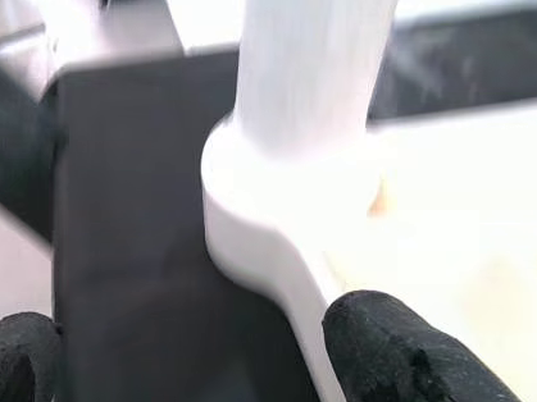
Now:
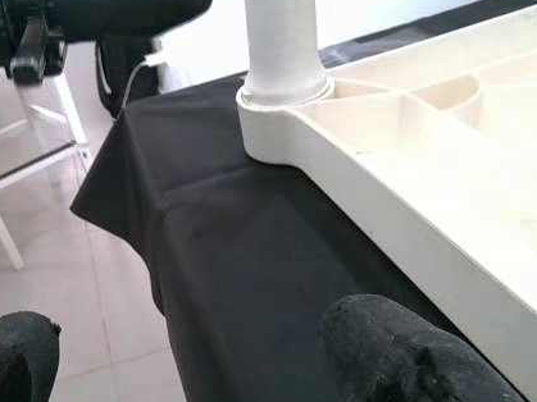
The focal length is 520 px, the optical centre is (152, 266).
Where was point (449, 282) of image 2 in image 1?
out of view
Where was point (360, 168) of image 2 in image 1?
out of view
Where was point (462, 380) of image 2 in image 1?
on the gripper
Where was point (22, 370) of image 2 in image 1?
on the gripper
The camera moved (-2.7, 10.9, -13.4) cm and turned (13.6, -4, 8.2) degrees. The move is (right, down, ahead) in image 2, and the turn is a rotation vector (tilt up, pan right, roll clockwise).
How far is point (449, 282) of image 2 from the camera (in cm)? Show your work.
Same point in image 1: out of view, so can't triangulate
Depth by eye: about 18.4 cm
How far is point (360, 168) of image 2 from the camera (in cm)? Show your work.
Same point in image 1: out of view, so can't triangulate
Depth by eye: about 23.3 cm
